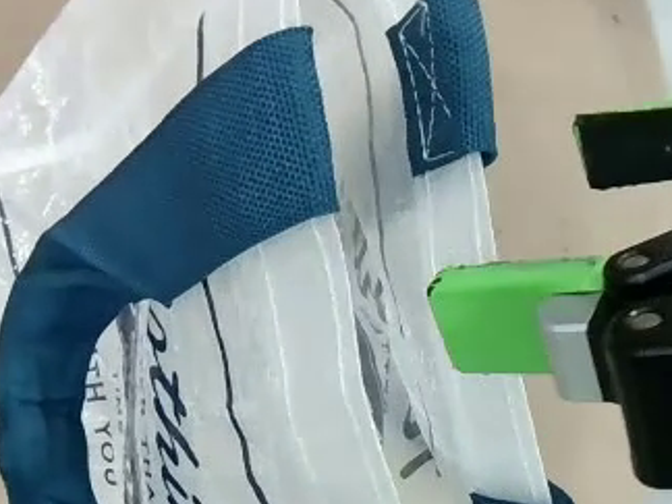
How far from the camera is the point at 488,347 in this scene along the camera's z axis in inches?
5.38

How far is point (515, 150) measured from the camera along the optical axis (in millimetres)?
570

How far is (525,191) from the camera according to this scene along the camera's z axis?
0.575 meters

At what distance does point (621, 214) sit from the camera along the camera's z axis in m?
0.651

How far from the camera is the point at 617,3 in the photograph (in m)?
0.666

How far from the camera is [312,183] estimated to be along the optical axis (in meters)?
0.146

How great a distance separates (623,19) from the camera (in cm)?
67.1
